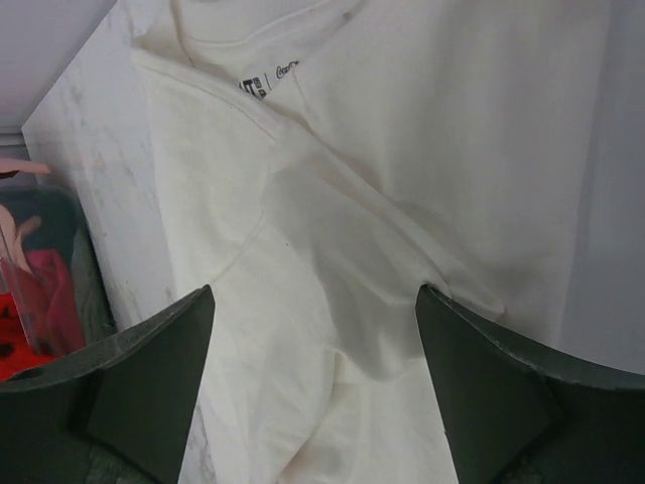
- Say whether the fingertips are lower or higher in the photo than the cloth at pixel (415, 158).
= lower
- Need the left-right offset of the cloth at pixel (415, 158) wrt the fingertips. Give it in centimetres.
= right: 3.5
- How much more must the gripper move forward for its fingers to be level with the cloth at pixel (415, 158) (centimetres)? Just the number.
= 3.0
